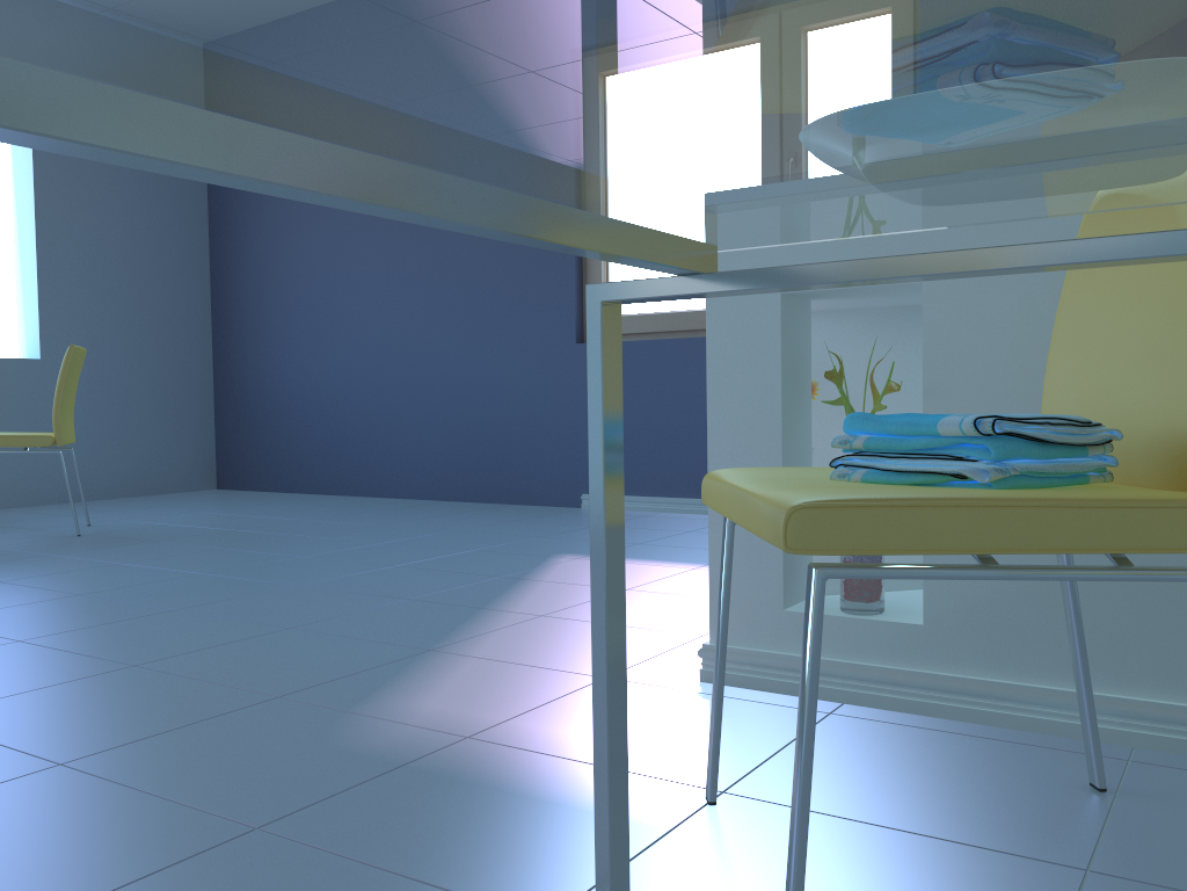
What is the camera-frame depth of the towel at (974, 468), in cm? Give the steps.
Edge pixels: (830, 464), (1116, 466)
True size across the line of sight ≈ 27.2 cm
Apparent size = sqrt((1116 - 830)^2 + (466 - 464)^2) = 286 px
Focal length ≈ 1030 px
Distance = focal length * true size / apparent size = 1030 * 27.2 / 286 = 98.0 cm
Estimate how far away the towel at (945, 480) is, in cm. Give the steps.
Edge pixels: (829, 476), (1111, 480)
True size across the line of sight ≈ 27.0 cm
Apparent size = sqrt((1111 - 829)^2 + (480 - 476)^2) = 282 px
Distance = focal length * true size / apparent size = 1030 * 27.0 / 282 = 98.6 cm
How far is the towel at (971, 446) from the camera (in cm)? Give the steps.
Edge pixels: (832, 446), (1111, 448)
True size across the line of sight ≈ 26.6 cm
Apparent size = sqrt((1111 - 832)^2 + (448 - 446)^2) = 279 px
Distance = focal length * true size / apparent size = 1030 * 26.6 / 279 = 98.2 cm
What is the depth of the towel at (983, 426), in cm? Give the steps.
Edge pixels: (844, 426), (1117, 429)
True size across the line of sight ≈ 26.0 cm
Apparent size = sqrt((1117 - 844)^2 + (429 - 426)^2) = 273 px
Distance = focal length * true size / apparent size = 1030 * 26.0 / 273 = 98.1 cm
